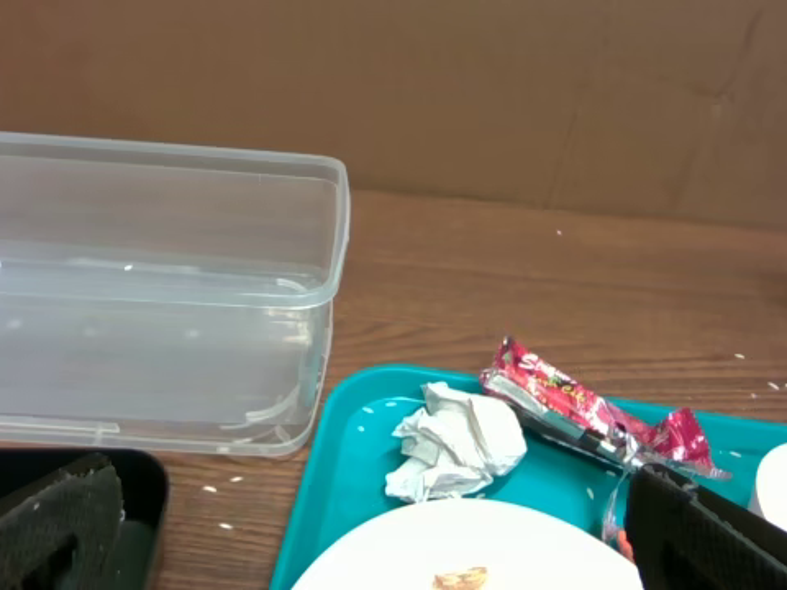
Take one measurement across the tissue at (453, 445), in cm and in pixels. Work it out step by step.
True span ≈ 6.7 cm
Edge pixels: (396, 436), (522, 458)
Span in the image = sqrt((522 - 396)^2 + (458 - 436)^2) = 128 px
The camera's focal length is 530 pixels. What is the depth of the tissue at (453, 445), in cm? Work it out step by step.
Depth = focal length * true span / span in the image = 530 * 6.7 / 128 = 27.7 cm
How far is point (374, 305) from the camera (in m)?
0.425
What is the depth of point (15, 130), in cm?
60.2
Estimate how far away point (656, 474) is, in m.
0.088
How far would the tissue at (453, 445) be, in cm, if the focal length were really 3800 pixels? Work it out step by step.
Depth = focal length * true span / span in the image = 3800 * 6.7 / 128 = 198.9 cm
